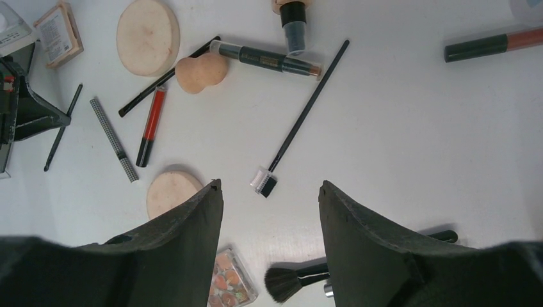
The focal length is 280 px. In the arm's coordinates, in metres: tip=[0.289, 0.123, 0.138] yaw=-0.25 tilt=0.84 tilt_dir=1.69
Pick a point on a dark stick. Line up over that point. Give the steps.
Dark stick: at (202, 50)
Going straight down, the gripper lands at: (322, 154)
Error right in the picture ≈ -0.137 m
Error up in the picture ≈ 0.111 m
Picture right, in the arm's axes = (cos(yaw), sin(yaw)) = (cos(-0.25), sin(-0.25)) = (0.969, -0.247)
Picture up, in the arm's axes = (-sin(yaw), cos(yaw)) = (0.247, 0.969)
Move = error right × picture right + error up × picture up = -0.137 × (0.969, -0.247) + 0.111 × (0.247, 0.969) = (-0.105, 0.141) m
Goal = tip + move = (0.289, 0.123) + (-0.105, 0.141) = (0.184, 0.264) m
Length of the move = √((-0.105)² + 0.141²) = 0.176 m
Lined up before moving (within 0.02 m)? 0.176 ≥ 0.02, so no
